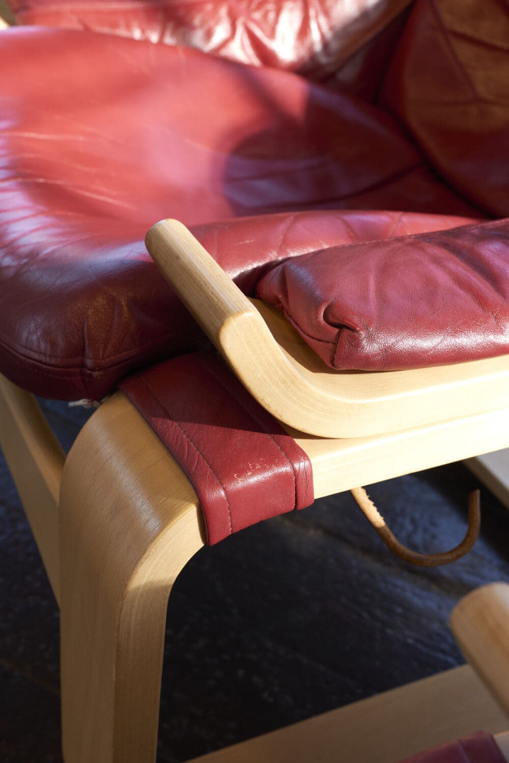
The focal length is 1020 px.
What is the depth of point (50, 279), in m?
0.77
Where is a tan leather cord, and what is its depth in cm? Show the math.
Pixel: (408, 552)
Edge pixels: (364, 514), (474, 541)
Size in the image = sqrt((474 - 364)**2 + (541 - 514)**2) = 113 px
Actual size ~ 9.0 cm
Depth = focal length * actual size / size in the image = 1020 * 9.0 / 113 = 81.2 cm
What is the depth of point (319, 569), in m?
1.07
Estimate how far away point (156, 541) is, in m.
0.66
